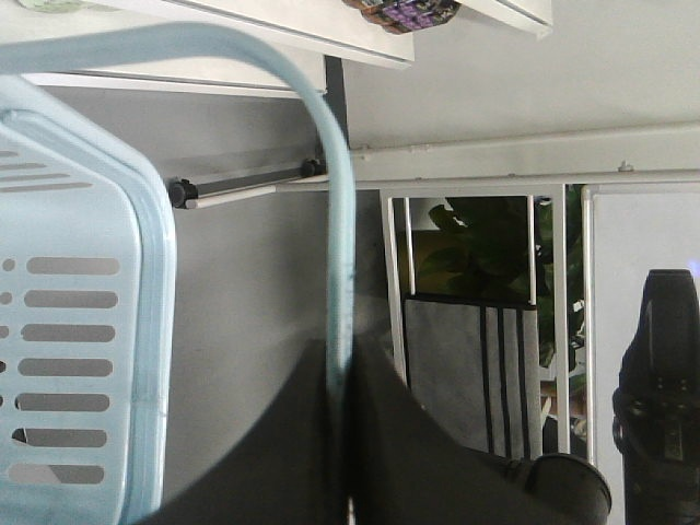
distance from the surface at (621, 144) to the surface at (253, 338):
1.04 m
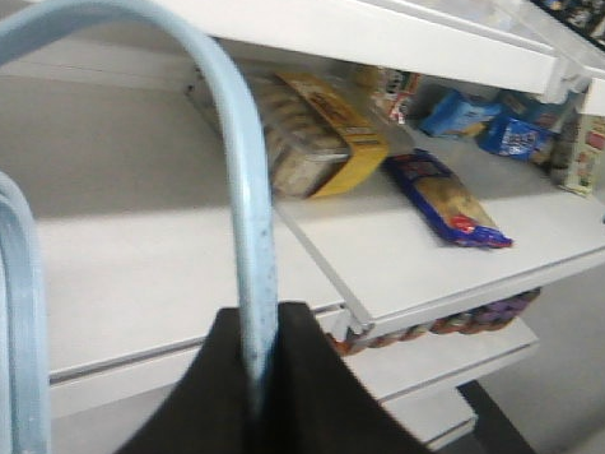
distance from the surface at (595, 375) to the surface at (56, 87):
1.38 m
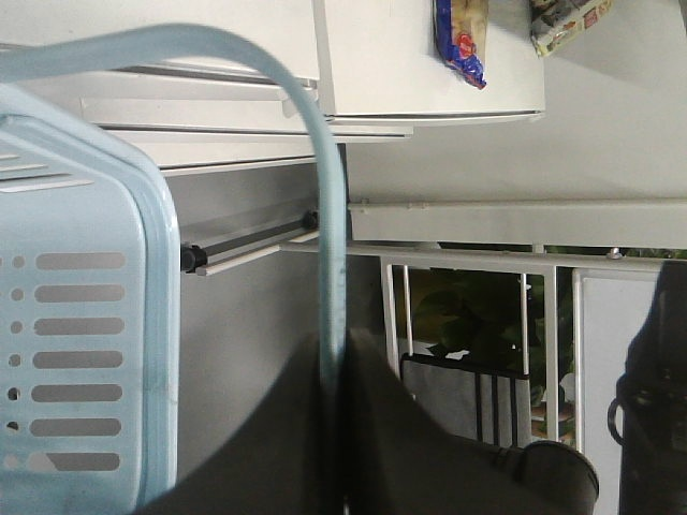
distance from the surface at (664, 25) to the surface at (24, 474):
1.39 m
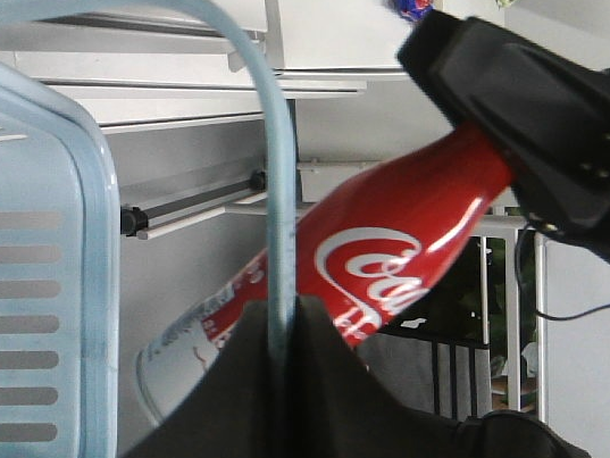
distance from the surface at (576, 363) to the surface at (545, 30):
0.72 m
